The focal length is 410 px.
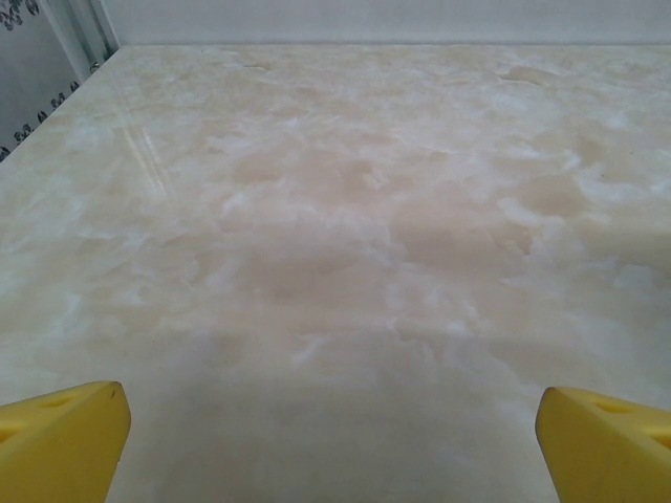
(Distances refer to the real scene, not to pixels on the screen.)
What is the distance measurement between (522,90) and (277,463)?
11.83 inches

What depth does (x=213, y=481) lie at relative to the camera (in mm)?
141

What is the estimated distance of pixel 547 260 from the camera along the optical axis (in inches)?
7.78

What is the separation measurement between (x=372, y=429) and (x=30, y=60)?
0.438m

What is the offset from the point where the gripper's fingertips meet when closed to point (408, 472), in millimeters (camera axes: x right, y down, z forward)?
(26, 40, 46)

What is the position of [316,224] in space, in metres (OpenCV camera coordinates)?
(-0.007, -0.016, 0.222)

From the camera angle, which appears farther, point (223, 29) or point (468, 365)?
point (223, 29)

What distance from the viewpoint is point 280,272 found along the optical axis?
0.201 meters

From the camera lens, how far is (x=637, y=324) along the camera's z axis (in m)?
0.173

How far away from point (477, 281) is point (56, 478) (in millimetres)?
170

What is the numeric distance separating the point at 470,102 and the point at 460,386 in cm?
21.8

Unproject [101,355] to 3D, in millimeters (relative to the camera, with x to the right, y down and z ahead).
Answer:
(-97, 43, 175)

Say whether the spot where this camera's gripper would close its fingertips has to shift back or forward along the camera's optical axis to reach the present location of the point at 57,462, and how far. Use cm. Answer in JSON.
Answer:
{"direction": "back", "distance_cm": 2.2}

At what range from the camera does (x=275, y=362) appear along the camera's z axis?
0.170 meters

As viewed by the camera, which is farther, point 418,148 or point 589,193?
point 418,148

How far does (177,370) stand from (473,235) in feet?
0.504

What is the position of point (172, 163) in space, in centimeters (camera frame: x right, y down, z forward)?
(-10.0, -5.9, 26.4)

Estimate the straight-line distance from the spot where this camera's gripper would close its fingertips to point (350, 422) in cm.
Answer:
6.5

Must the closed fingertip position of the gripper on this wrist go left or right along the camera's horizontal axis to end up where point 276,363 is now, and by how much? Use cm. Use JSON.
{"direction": "left", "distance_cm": 2.2}

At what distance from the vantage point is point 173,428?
0.504ft

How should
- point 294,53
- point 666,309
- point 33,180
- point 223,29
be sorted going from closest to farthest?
point 666,309
point 33,180
point 294,53
point 223,29

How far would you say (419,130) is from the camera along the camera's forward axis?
27.5cm

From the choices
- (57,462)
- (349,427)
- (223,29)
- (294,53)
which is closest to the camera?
(57,462)

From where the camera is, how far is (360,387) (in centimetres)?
16.1

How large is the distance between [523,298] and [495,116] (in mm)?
153

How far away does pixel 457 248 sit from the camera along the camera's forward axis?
8.08 inches

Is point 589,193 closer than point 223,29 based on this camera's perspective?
Yes
